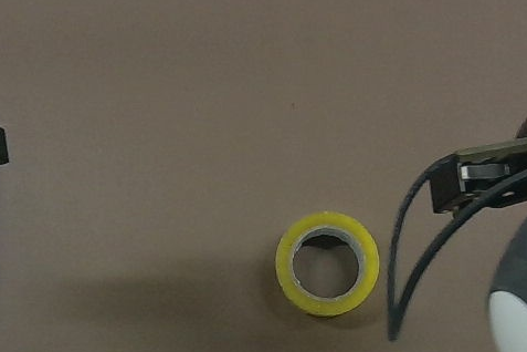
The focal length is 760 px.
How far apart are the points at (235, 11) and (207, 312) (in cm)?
35.4
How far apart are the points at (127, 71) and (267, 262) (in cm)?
27.8
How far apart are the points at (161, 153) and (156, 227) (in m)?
0.09
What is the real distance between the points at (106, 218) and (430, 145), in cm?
38.3
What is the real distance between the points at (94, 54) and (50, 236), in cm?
21.9
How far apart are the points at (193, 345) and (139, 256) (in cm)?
11.9
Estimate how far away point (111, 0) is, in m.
0.89
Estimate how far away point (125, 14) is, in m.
0.89
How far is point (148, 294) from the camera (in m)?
0.85
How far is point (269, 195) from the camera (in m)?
0.87
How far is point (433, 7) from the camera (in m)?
0.89
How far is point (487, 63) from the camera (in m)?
0.88
